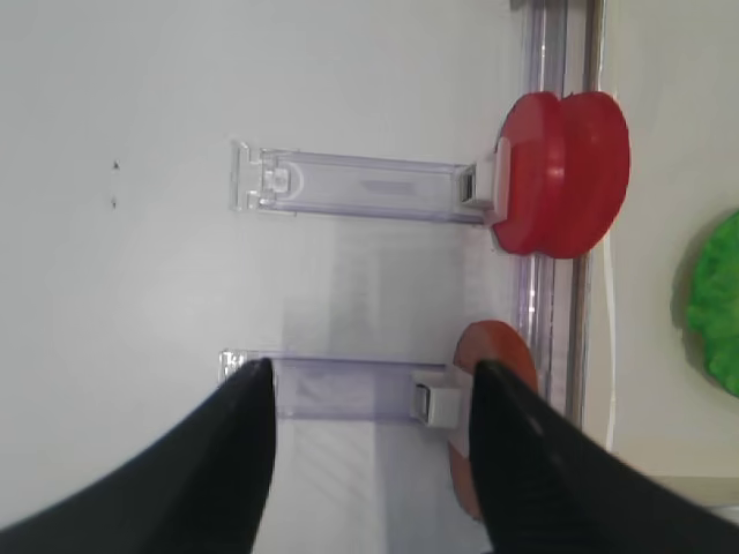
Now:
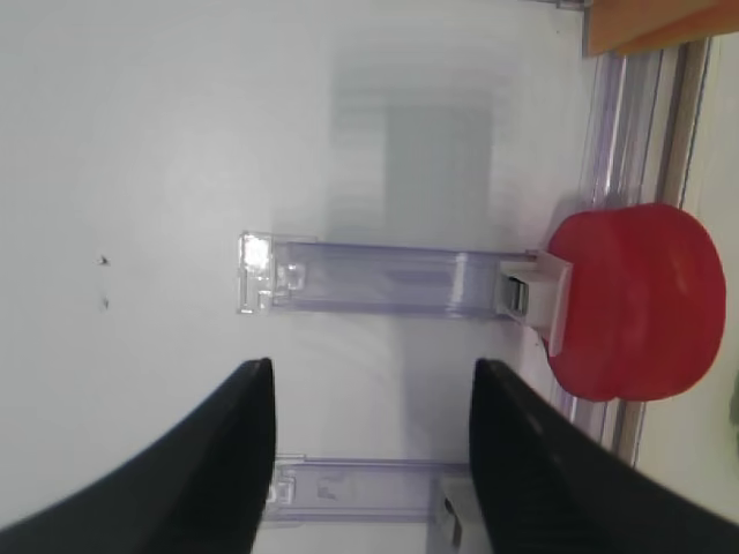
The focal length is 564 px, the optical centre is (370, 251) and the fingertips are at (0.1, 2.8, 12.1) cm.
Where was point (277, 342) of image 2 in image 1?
[265, 241]
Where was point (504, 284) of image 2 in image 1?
[459, 186]
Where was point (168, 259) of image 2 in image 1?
[169, 163]
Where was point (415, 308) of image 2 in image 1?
[385, 212]
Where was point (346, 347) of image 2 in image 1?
[326, 247]
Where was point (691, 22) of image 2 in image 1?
out of view
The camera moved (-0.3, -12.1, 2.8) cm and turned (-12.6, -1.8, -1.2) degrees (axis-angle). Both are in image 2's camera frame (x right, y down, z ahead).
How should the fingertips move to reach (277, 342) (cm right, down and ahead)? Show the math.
In image 1: (265, 241)
Lens distortion: small
Without the rotation = (265, 241) rotated by (12.6, 1.8, 1.2) degrees = (282, 113)
Parallax in y = 113 - 342 = -229 px
Pixels from centre = 113 - 251 = -138 px
Depth = (focal length × move down - pixels from centre × move ahead) / parallax = (564 × (-12.1) - (-138) × 2.8) / (-229) = (-6824.4 - (-386.4)) / (-229) = -6438 / (-229) = 28.1 cm
Right of the camera = (x - centre x) × depth / focal length = (277 - 370) × 28.1 / 564 = -4.6 cm
Down from the camera = (y - centre y) × depth / focal length = (342 - 251) × 28.1 / 564 = 4.5 cm
From the fingertips = (right, down, depth) - fingertips = (-4.6, 4.5, 28.1) - (0.1, 2.8, 12.1) = (-4.7, 1.7, 16.0) cm
If I closed now, would that point be between the fingertips? no
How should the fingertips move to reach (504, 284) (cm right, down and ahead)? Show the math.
In image 1: (459, 186)
Lens distortion: small
Without the rotation = (459, 186) rotated by (12.6, 1.8, 1.2) degrees = (485, 56)
Parallax in y = 56 - 284 = -228 px
Pixels from centre = 56 - 251 = -195 px
Depth = (focal length × move down - pixels from centre × move ahead) / parallax = (564 × (-12.1) - (-195) × 2.8) / (-228) = (-6824.4 - (-546)) / (-228) = -6278.4 / (-228) = 27.5 cm
Right of the camera = (x - centre x) × depth / focal length = (504 - 370) × 27.5 / 564 = 6.5 cm
Down from the camera = (y - centre y) × depth / focal length = (284 - 251) × 27.5 / 564 = 1.6 cm
From the fingertips = (right, down, depth) - fingertips = (6.5, 1.6, 27.5) - (0.1, 2.8, 12.1) = (6.4, -1.2, 15.4) cm
If I closed now, would that point be between the fingertips? no
